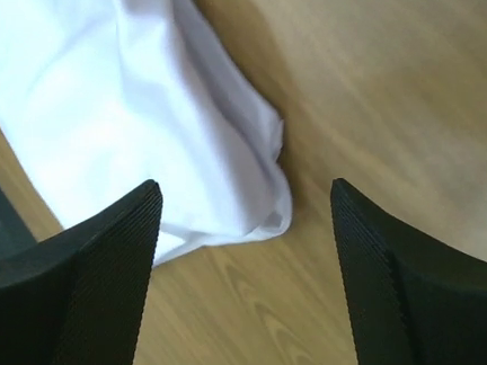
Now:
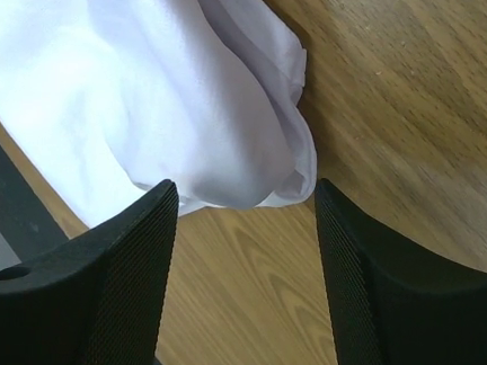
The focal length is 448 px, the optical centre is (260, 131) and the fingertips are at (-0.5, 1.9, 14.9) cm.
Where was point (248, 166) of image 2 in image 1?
[240, 206]
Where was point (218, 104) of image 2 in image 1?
[220, 162]
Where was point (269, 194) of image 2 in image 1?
[255, 228]
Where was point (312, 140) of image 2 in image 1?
[288, 187]
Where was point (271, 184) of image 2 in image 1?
[257, 220]
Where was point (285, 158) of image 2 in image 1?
[268, 201]
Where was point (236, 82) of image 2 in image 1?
[233, 145]
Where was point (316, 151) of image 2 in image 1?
[291, 196]
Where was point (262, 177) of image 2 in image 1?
[251, 214]
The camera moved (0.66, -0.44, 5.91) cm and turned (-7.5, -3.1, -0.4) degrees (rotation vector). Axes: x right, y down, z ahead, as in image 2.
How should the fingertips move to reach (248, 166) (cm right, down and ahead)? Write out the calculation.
Match in image 1: (240, 206)
Lens distortion: small
Without the rotation = (240, 206) rotated by (7.5, 3.1, 0.4) degrees = (264, 147)
Shift in y = 147 - 166 = -19 px
Pixels from centre = 147 - 131 = 16 px
Depth = (focal length * move down - pixels from centre * move ahead) / shift = (448 * (-0.44) - 16 * 5.91) / (-19) = (-197.12 - 94.56) / (-19) = -291.68 / (-19) = 15.4 cm
Right of the camera = (x - centre x) * depth / focal length = (248 - 260) * 15.4 / 448 = -0.4 cm
Down from the camera = (y - centre y) * depth / focal length = (166 - 131) * 15.4 / 448 = 1.2 cm
From the fingertips = (right, down, depth) - fingertips = (-0.4, 1.2, 15.4) - (-0.5, 1.9, 14.9) = (0.1, -0.7, 0.5) cm
Would the fingertips close on that exact spot? maybe
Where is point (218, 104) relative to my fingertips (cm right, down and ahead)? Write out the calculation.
Match in image 1: (220, 162)
Lens distortion: small
Without the rotation = (220, 162) rotated by (7.5, 3.1, 0.4) degrees = (244, 103)
Shift in x = 244 - 218 = 26 px
Pixels from centre = 244 - 260 = -16 px
Depth = (focal length * move right - pixels from centre * move ahead) / shift = (448 * 0.66 - (-16) * 5.91) / 26 = (295.68 - (-94.56)) / 26 = 390.24 / 26 = 15.0 cm
Right of the camera = (x - centre x) * depth / focal length = (218 - 260) * 15.0 / 448 = -1.4 cm
Down from the camera = (y - centre y) * depth / focal length = (104 - 131) * 15.0 / 448 = -0.9 cm
From the fingertips = (right, down, depth) - fingertips = (-1.4, -0.9, 15.0) - (-0.5, 1.9, 14.9) = (-0.9, -2.8, 0.1) cm
Would the fingertips close on that exact spot? no
